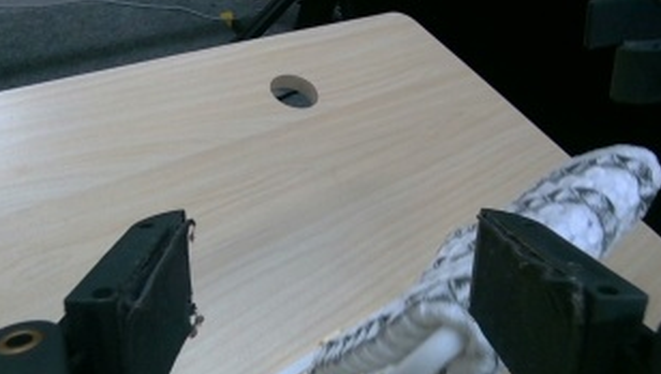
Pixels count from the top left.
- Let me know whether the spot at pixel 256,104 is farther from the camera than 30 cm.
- yes
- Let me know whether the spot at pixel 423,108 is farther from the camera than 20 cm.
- yes
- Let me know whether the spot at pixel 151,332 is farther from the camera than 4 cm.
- yes
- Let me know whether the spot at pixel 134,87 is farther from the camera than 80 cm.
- no
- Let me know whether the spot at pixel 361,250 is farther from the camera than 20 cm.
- yes
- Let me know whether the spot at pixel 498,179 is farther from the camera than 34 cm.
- yes
